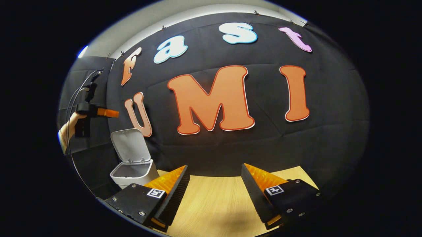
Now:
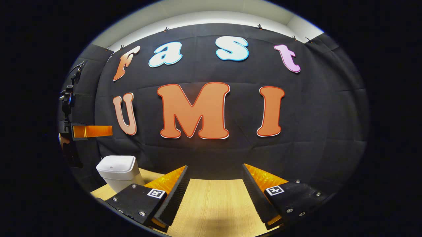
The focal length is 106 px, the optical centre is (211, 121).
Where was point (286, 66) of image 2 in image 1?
[297, 46]
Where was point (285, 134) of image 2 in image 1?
[313, 117]
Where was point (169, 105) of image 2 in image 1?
[183, 98]
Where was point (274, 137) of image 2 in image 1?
[303, 121]
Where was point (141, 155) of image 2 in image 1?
[161, 157]
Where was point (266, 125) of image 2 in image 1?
[294, 108]
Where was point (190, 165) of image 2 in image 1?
[214, 163]
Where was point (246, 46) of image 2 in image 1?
[251, 30]
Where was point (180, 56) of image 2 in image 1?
[186, 47]
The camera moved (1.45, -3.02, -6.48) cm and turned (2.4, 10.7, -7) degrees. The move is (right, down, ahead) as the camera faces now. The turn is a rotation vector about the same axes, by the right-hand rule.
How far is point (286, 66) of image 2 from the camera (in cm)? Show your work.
Match in image 1: (297, 46)
Lens distortion: too large to triangulate
Depth by eye ≈ 45.2 cm
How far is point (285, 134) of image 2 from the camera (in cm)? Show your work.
Match in image 1: (313, 117)
Lens distortion: too large to triangulate
Depth by eye ≈ 52.3 cm
